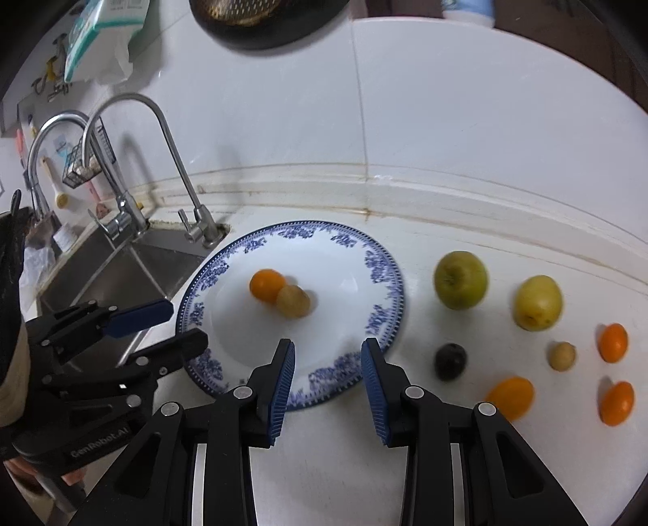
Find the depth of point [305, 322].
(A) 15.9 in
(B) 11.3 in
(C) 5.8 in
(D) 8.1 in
D
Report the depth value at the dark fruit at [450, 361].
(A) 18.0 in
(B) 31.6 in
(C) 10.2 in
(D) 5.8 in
D
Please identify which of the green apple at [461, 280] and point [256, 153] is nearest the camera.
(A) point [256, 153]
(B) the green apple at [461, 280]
B
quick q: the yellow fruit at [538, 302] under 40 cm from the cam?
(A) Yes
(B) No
A
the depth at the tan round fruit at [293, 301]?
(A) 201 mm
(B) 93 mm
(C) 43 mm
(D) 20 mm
A
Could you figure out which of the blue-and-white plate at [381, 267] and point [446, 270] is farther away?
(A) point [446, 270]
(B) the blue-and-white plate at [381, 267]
B
